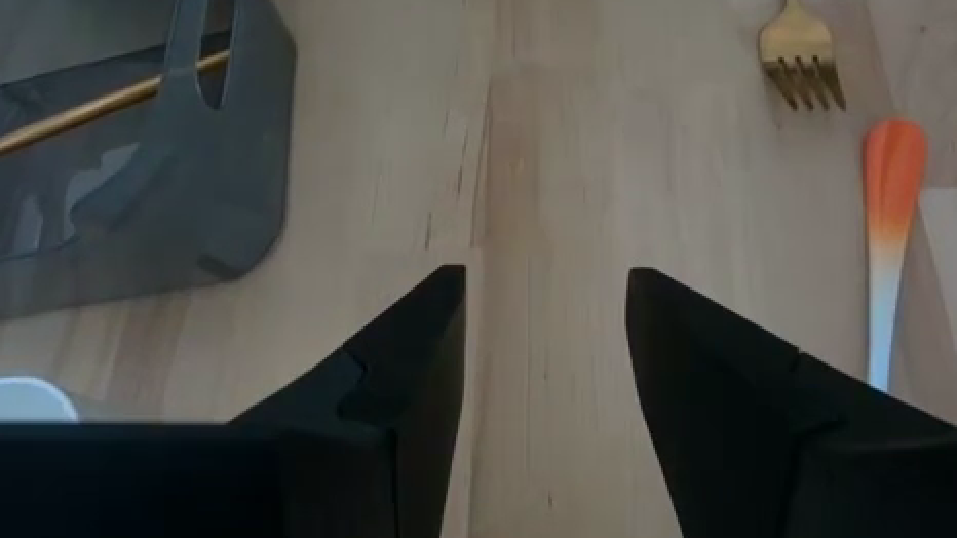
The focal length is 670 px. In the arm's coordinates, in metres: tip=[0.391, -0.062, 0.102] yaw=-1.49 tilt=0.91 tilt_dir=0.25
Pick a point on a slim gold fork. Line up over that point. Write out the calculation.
Slim gold fork: pixel (795, 46)
Spot straight below the gripper: (605, 426)
Offset right in the image ≈ 0.078 m
Offset up in the image ≈ 0.123 m
Image right, in the arm's axes = (cos(yaw), sin(yaw)) = (cos(-1.49), sin(-1.49)) = (0.081, -0.997)
Image up, in the arm's axes = (-sin(yaw), cos(yaw)) = (0.997, 0.081)
Move = offset right × image right + offset up × image up = 0.078 × (0.081, -0.997) + 0.123 × (0.997, 0.081) = (0.129, -0.068) m
Goal = tip + move = (0.391, -0.062) + (0.129, -0.068) = (0.520, -0.130) m
Distance to move = √(0.129² + (-0.068)²) = 0.146 m
Lined up before moving (within 0.02 m)? 0.146 ≥ 0.02, so no
